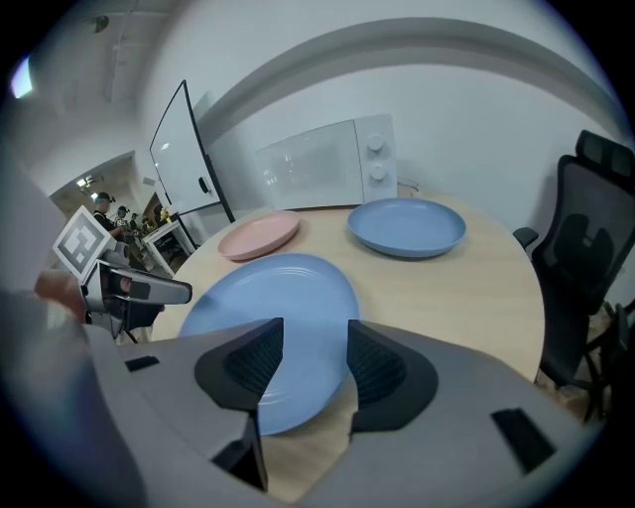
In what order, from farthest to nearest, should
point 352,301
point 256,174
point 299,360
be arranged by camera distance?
point 256,174 → point 352,301 → point 299,360

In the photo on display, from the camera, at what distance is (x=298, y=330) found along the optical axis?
142 mm

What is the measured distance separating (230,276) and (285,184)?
0.376m

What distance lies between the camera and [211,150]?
3.454ft

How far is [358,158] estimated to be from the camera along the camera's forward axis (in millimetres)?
355

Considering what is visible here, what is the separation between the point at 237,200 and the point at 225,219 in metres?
0.423

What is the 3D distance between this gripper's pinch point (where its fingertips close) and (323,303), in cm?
5.4

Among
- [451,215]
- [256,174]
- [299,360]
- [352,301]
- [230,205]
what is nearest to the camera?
[299,360]

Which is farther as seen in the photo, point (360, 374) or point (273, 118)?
point (273, 118)

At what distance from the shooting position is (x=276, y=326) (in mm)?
85

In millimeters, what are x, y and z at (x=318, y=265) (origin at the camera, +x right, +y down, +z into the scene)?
(5, 24, 232)

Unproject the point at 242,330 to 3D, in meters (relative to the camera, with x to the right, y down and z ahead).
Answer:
(-0.039, 0.044, 0.071)

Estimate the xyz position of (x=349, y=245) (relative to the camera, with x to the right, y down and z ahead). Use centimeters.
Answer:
(7.0, -0.9, 30.1)

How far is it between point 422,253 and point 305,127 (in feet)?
2.887

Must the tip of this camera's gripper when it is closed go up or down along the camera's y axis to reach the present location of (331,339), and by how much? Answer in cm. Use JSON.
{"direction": "down", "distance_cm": 3.3}

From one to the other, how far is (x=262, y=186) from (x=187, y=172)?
0.634 meters

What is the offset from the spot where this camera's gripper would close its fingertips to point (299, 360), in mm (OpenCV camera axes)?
(-8, 51, 15)

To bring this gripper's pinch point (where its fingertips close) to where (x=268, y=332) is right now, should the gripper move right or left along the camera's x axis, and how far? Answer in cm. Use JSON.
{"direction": "left", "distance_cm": 2.0}

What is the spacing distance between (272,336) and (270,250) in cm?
27.0

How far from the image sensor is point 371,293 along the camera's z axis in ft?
0.646

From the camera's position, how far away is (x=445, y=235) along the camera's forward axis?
0.234 meters

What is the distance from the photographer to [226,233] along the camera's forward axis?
560 millimetres

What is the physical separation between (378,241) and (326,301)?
0.179 metres

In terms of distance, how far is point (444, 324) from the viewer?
5.14 inches

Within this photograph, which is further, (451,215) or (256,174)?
(256,174)

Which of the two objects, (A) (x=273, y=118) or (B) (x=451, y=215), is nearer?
(B) (x=451, y=215)

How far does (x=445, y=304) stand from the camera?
5.87 inches
